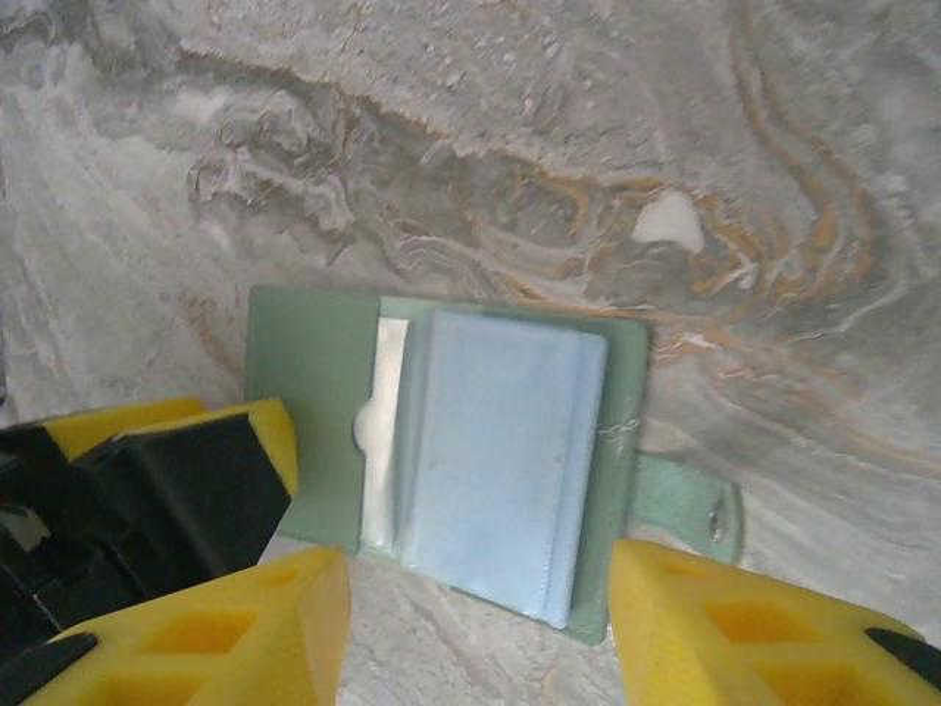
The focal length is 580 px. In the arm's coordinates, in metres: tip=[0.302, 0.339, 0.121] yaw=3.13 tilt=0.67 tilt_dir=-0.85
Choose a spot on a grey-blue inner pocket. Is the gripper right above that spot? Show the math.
Grey-blue inner pocket: pixel (500, 455)
Where the gripper would land: (628, 470)
Offset right in the picture ≈ -0.044 m
Offset up in the picture ≈ 0.003 m
Picture right, in the arm's axes = (cos(yaw), sin(yaw)) = (cos(3.13), sin(3.13)) = (-1.000, 0.012)
Picture up, in the arm's axes = (-sin(yaw), cos(yaw)) = (-0.012, -1.000)
Move = offset right × picture right + offset up × picture up = -0.044 × (-1.000, 0.012) + 0.003 × (-0.012, -1.000) = (0.044, -0.004) m
Goal = tip + move = (0.302, 0.339) + (0.044, -0.004) = (0.346, 0.335) m
Length of the move = √(0.044² + (-0.004)²) = 0.044 m
Lined up (within 0.02 m)? 0.044 ≥ 0.02, so no
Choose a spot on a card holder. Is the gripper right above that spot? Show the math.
Card holder: pixel (316, 397)
Where the gripper would land: (628, 470)
Offset right in the picture ≈ -0.129 m
Offset up in the picture ≈ 0.024 m
Picture right, in the arm's axes = (cos(yaw), sin(yaw)) = (cos(3.13), sin(3.13)) = (-1.000, 0.012)
Picture up, in the arm's axes = (-sin(yaw), cos(yaw)) = (-0.012, -1.000)
Move = offset right × picture right + offset up × picture up = -0.129 × (-1.000, 0.012) + 0.024 × (-0.012, -1.000) = (0.129, -0.026) m
Goal = tip + move = (0.302, 0.339) + (0.129, -0.026) = (0.431, 0.313) m
Length of the move = √(0.129² + (-0.026)²) = 0.132 m
Lined up (within 0.02 m)? 0.132 ≥ 0.02, so no
